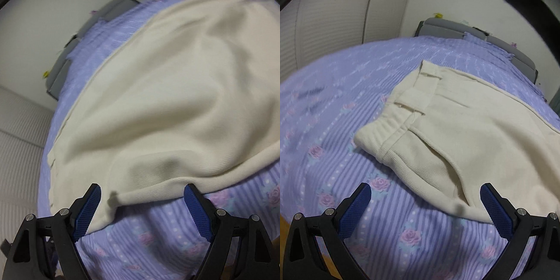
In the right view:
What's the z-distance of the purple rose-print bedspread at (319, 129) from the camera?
The purple rose-print bedspread at (319, 129) appears at a camera distance of 0.156 metres.
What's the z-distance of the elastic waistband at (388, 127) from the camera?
The elastic waistband at (388, 127) appears at a camera distance of 0.152 metres.
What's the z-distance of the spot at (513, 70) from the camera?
The spot at (513, 70) appears at a camera distance of 1.083 metres.
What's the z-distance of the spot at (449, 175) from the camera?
The spot at (449, 175) appears at a camera distance of 0.134 metres.
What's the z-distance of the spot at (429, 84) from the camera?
The spot at (429, 84) appears at a camera distance of 0.251 metres.
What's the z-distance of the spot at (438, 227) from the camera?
The spot at (438, 227) appears at a camera distance of 0.113 metres.
